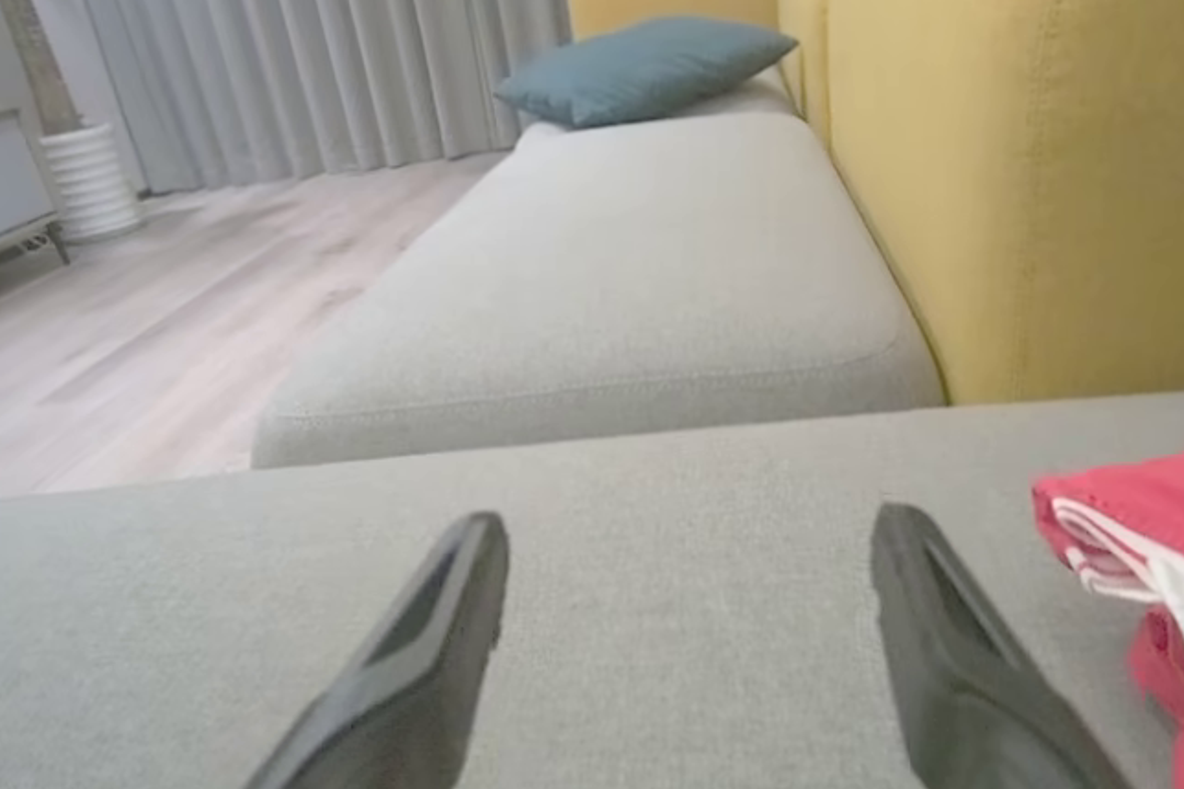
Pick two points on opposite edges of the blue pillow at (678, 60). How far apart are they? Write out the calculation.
Actual size ≈ 52.7 cm
Opposite edges: (521, 109), (776, 31)
Apparent size = sqrt((776 - 521)^2 + (109 - 31)^2) = 267 px
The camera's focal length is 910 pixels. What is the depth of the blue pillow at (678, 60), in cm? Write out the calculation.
Depth = focal length * actual size / apparent size = 910 * 52.7 / 267 = 179.6 cm
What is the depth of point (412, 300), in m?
0.836
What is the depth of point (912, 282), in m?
0.799
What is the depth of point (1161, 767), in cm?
26.6
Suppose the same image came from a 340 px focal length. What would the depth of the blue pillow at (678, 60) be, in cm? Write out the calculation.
Depth = focal length * actual size / apparent size = 340 * 52.7 / 267 = 67.1 cm
